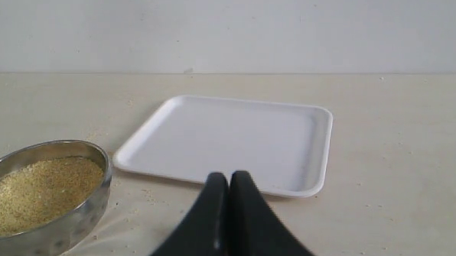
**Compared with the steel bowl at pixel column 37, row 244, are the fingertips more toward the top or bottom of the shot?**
Top.

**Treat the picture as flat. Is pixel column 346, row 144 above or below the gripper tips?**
Above.

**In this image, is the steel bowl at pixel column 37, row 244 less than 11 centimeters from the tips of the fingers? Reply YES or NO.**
NO.

